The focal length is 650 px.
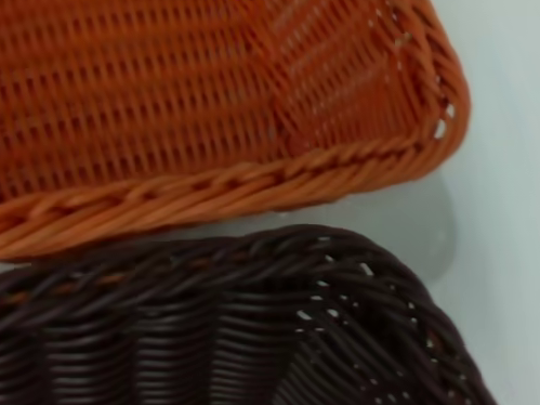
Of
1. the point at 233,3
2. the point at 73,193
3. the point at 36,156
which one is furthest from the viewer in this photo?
the point at 233,3

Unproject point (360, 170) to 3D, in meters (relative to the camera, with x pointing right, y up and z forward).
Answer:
(0.027, 0.010, 0.195)

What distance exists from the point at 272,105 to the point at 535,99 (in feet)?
0.470

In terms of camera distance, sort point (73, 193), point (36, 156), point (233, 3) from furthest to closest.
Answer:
point (233, 3) > point (36, 156) > point (73, 193)

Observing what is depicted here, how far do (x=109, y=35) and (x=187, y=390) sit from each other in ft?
0.529

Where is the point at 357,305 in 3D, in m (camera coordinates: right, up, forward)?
(0.028, -0.033, 0.212)

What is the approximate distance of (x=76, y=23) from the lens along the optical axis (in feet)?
0.963

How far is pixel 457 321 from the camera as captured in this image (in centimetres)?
28.0

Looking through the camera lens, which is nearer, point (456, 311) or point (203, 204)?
point (203, 204)

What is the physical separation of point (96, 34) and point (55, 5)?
2.3 centimetres

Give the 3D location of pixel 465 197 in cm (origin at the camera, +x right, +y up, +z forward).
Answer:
(9.1, 0.2, 30.5)

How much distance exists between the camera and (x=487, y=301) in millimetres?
286

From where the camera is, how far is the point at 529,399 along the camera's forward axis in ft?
0.890

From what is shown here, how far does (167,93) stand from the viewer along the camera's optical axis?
28.8 cm

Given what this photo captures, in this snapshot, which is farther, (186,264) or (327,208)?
(327,208)

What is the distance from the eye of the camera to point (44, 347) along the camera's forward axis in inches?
7.28

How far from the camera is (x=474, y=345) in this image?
0.276 meters

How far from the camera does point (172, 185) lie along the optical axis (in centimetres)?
18.4

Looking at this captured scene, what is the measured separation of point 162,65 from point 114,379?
147 mm

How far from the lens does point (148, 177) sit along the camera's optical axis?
26.8 centimetres

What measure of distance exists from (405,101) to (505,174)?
4.46 inches

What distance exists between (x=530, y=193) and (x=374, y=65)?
0.120 m

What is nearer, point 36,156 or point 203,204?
point 203,204
